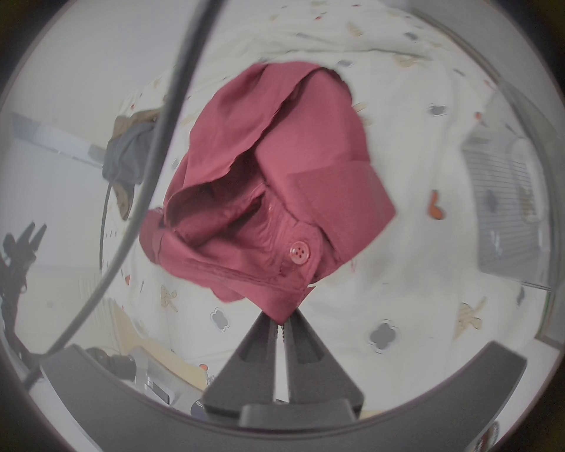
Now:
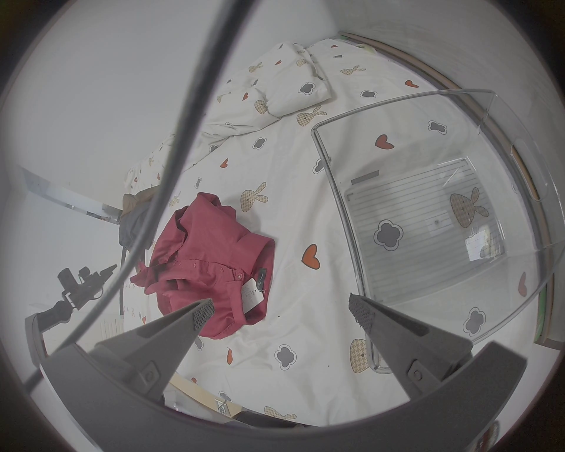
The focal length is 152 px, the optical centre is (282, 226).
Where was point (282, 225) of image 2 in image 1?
[401, 158]
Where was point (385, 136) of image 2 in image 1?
[481, 115]
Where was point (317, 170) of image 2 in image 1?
[435, 113]
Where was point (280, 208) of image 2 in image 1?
[396, 137]
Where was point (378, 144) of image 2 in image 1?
[478, 119]
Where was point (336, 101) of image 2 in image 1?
[432, 62]
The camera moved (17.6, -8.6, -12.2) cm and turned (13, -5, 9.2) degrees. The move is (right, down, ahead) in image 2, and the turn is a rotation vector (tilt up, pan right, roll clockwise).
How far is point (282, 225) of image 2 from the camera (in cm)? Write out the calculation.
Match in image 1: (401, 158)
Lens distortion: too large to triangulate
Depth ≈ 30.4 cm
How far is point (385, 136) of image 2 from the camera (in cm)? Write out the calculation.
Match in image 1: (481, 115)
Lens distortion: too large to triangulate
Depth ≈ 25.0 cm
